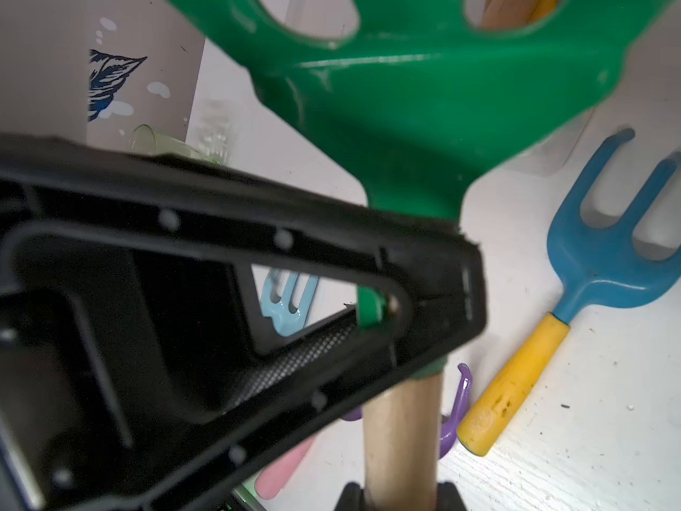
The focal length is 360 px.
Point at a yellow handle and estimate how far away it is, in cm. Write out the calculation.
Position in the image: (506, 393)
Edge pixels: (466, 448), (559, 321)
Apparent size = √((559 − 466)² + (448 − 321)²) = 157 px
Actual size ≈ 9.8 cm
Distance = focal length × actual size / apparent size = 360 × 9.8 / 157 = 22.5 cm
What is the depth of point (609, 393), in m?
0.221
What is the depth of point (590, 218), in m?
0.229
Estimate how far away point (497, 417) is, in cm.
23.4
